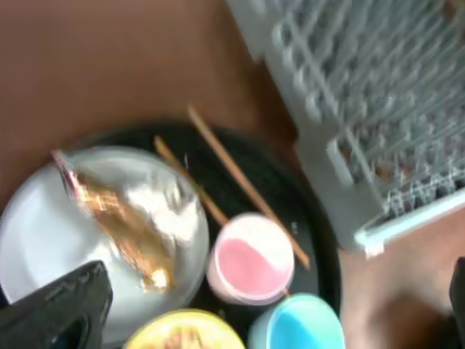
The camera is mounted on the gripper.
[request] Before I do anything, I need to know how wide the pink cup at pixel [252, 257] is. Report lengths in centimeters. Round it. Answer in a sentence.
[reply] From the image, the width of the pink cup at pixel [252, 257] is estimated at 8 centimeters.
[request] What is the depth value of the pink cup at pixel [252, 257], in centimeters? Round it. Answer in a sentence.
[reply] Relative to the camera, the pink cup at pixel [252, 257] sits at a depth of 35 centimeters.
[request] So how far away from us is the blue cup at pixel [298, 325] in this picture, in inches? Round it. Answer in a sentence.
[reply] The blue cup at pixel [298, 325] is at a depth of 14 inches.
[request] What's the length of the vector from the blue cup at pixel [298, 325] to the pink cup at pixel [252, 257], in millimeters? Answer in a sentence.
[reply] The distance separating the blue cup at pixel [298, 325] and the pink cup at pixel [252, 257] is roughly 84 millimeters.
